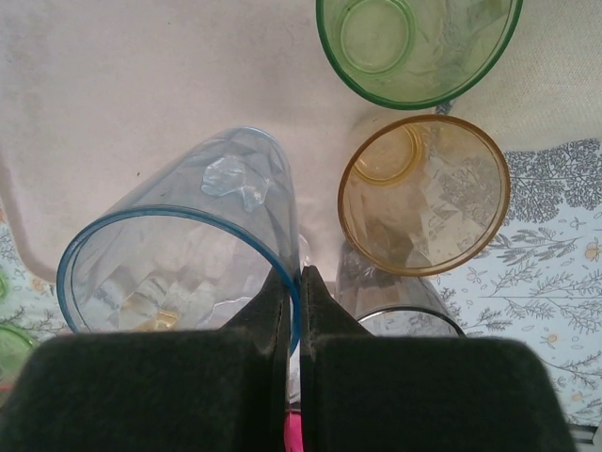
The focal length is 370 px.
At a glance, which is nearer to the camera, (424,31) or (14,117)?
(424,31)

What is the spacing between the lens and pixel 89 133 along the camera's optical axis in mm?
318

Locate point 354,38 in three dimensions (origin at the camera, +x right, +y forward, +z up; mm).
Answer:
(39, 278, 141)

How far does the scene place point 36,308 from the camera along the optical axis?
0.397 meters

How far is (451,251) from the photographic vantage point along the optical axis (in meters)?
0.199

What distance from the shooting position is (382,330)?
21.2cm

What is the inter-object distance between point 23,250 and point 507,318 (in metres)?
0.490

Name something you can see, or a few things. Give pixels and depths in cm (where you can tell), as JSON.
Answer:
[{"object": "tray", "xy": [114, 94], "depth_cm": 30.5}, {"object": "blue glass", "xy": [180, 245]}]

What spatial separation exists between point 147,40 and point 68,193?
0.522ft

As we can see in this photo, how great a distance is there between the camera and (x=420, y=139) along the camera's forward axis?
0.299 metres

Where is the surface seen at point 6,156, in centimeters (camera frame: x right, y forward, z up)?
(-26.7, 33.0, 6.1)

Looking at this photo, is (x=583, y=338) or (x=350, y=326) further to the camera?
(x=583, y=338)

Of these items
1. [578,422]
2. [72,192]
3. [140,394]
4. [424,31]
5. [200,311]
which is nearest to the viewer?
[140,394]

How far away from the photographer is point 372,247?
0.672 ft

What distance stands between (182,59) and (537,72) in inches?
9.76

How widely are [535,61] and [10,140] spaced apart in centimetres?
40.7

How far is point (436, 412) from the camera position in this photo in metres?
0.031

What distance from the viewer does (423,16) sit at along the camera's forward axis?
0.883ft
